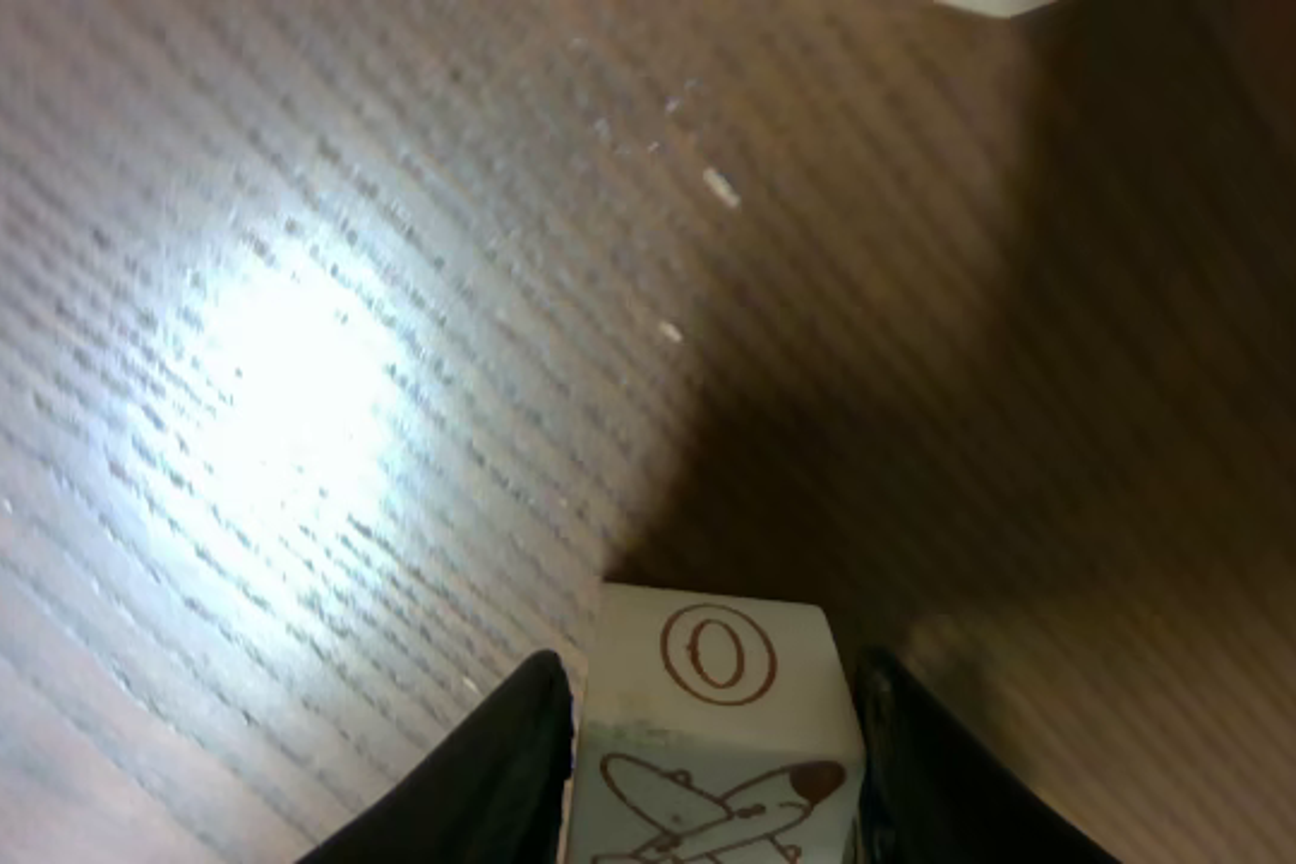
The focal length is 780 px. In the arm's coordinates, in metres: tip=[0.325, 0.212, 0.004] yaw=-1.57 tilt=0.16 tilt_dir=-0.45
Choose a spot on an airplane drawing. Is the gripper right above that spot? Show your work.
Airplane drawing: pixel (721, 826)
Where the gripper would land: (694, 714)
Gap right in the picture ≈ 0.002 m
Gap up in the picture ≈ -0.002 m
Picture right, in the arm's axes = (cos(yaw), sin(yaw)) = (cos(-1.57), sin(-1.57)) = (0.001, -1.000)
Picture up, in the arm's axes = (-sin(yaw), cos(yaw)) = (1.000, 0.001)
Move = gap right * picture right + gap up * picture up = 0.002 * (0.001, -1.000) + (-0.002) * (1.000, 0.001) = (-0.002, -0.002) m
New position = tip + move = (0.325, 0.212) + (-0.002, -0.002) = (0.323, 0.210) m
Length of the move = sqrt((-0.002)^2 + (-0.002)^2) = 0.003 m
Lined up (within 0.02 m)? 0.003 < 0.02, so yes
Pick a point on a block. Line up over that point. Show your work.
Block: pixel (721, 742)
Where the gripper would land: (694, 714)
Gap right in the picture ≈ 0.002 m
Gap up in the picture ≈ 0.008 m, after correcting for the viewing angle (in raw pixels, the point is below the landing spot)
Picture right, in the arm's axes = (cos(yaw), sin(yaw)) = (cos(-1.57), sin(-1.57)) = (0.001, -1.000)
Picture up, in the arm's axes = (-sin(yaw), cos(yaw)) = (1.000, 0.001)
Move = gap right * picture right + gap up * picture up = 0.002 * (0.001, -1.000) + 0.008 * (1.000, 0.001) = (0.008, -0.002) m
New position = tip + move = (0.325, 0.212) + (0.008, -0.002) = (0.333, 0.210) m
Length of the move = sqrt(0.008^2 + (-0.002)^2) = 0.008 m
Lined up before the move (within 0.02 m)? 0.008 < 0.02, so yes
